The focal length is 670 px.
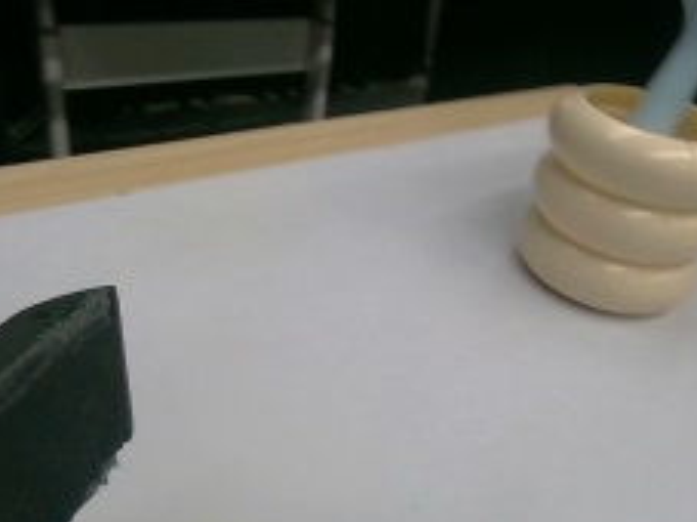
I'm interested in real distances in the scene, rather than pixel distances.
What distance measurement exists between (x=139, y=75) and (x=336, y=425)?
5.450ft

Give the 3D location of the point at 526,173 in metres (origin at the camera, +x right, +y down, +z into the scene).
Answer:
(0.134, -0.065, 0.492)

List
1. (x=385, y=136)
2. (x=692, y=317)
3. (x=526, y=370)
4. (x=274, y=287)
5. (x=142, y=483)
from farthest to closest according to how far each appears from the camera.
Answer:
(x=385, y=136)
(x=692, y=317)
(x=274, y=287)
(x=526, y=370)
(x=142, y=483)

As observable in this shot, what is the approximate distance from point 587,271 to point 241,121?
197.3 cm

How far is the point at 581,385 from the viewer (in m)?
0.30

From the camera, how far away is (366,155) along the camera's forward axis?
0.48 m

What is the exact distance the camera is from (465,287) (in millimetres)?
356

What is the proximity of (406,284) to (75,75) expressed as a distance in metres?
1.54

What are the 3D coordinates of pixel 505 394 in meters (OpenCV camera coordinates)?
(0.070, 0.059, 0.291)

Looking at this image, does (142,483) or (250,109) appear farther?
(250,109)

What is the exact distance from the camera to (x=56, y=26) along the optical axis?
5.055ft

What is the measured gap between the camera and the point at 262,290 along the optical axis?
0.33m

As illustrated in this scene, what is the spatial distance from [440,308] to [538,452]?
95 millimetres

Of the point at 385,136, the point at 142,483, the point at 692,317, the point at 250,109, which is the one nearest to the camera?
the point at 142,483

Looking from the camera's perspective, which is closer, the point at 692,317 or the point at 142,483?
the point at 142,483

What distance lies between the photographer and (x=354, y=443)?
25.8 centimetres

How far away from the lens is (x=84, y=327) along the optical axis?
0.08 meters

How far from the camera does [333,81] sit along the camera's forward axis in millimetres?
2536

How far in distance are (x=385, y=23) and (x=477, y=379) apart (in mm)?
2314

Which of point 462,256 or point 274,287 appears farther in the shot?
point 462,256

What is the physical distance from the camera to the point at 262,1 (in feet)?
6.22

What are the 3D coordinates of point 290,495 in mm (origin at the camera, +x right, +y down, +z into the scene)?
(-20, 83, 235)

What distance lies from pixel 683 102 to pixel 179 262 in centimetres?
27.7
